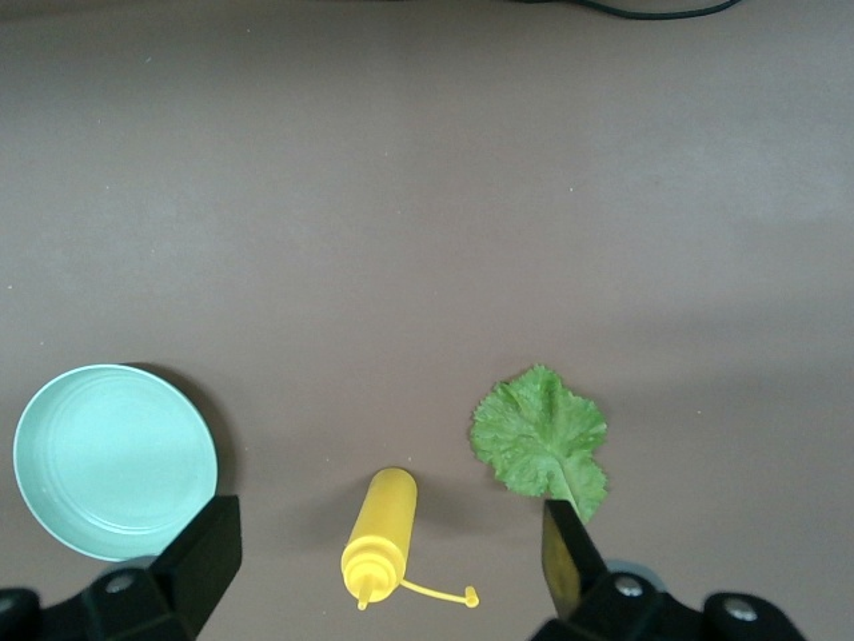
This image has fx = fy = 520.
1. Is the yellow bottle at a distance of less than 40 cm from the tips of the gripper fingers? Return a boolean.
True
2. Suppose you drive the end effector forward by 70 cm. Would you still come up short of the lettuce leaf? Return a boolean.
False
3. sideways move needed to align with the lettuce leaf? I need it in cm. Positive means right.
11.6
